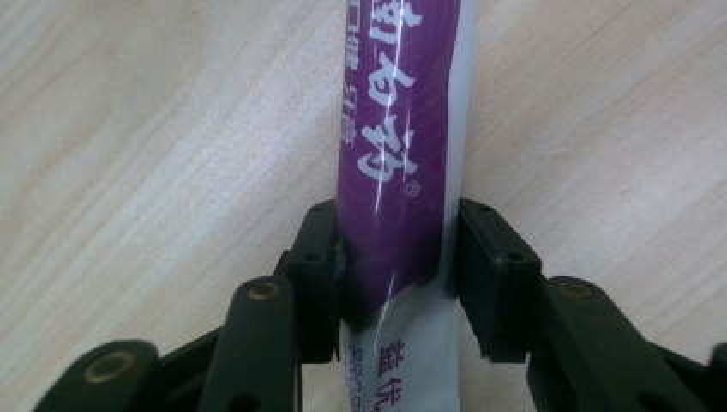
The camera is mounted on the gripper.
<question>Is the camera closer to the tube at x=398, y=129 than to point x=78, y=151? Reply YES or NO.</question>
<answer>YES</answer>
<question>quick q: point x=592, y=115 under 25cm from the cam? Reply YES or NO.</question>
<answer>YES</answer>
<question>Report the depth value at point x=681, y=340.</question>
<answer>11.8cm</answer>
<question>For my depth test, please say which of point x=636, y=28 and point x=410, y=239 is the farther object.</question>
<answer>point x=636, y=28</answer>
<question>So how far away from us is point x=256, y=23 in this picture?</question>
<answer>10.1cm</answer>
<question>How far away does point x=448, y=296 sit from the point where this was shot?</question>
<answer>8.5cm</answer>
